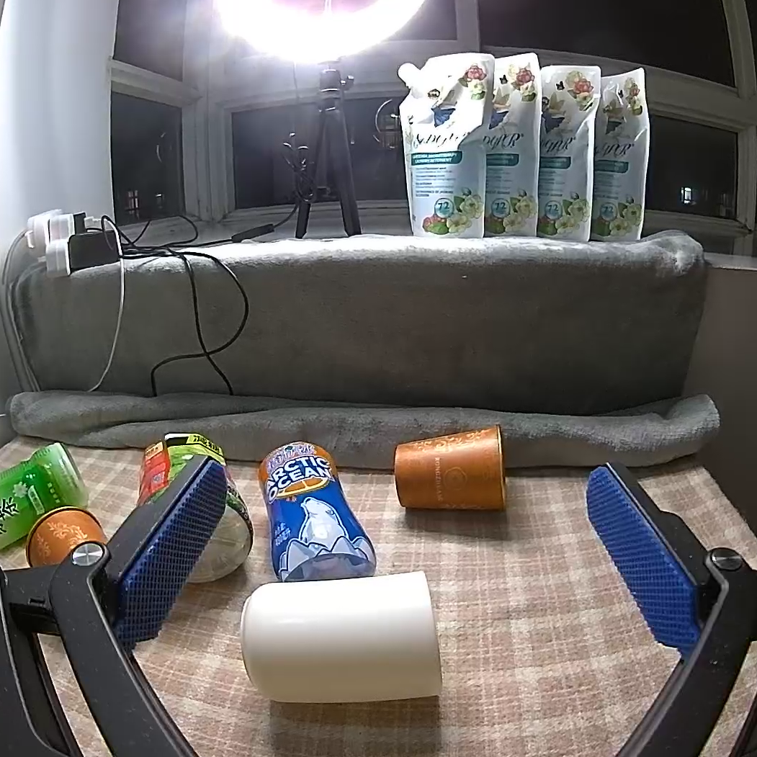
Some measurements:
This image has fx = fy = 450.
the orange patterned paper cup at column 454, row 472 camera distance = 321 millimeters
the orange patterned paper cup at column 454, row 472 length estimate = 83 millimeters
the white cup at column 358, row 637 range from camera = 172 millimeters
